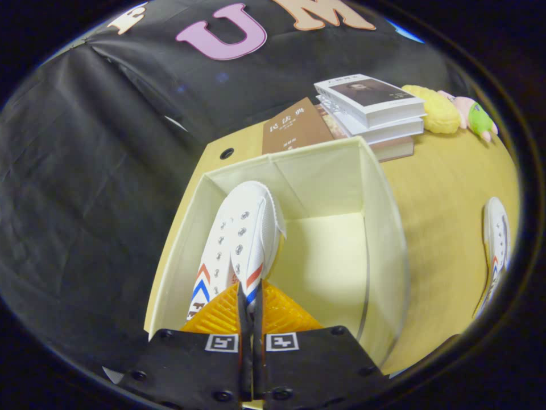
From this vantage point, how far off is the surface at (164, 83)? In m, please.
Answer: 0.570
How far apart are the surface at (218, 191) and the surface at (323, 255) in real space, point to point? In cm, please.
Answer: 18.4
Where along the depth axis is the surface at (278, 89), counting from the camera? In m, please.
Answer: 0.641
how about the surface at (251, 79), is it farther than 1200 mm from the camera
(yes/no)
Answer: No
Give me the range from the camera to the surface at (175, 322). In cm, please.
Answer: 15.0
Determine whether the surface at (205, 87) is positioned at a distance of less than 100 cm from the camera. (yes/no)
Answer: Yes
